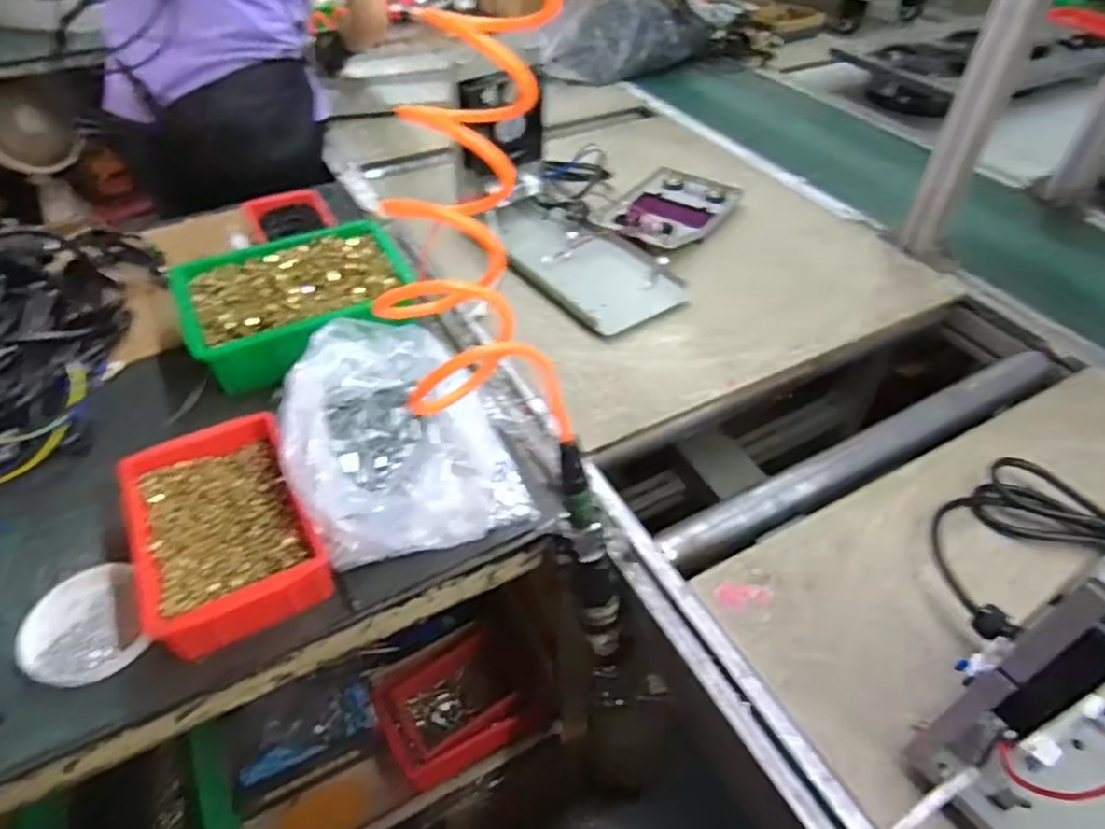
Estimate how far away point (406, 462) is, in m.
0.59
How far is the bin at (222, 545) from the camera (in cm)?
59.2
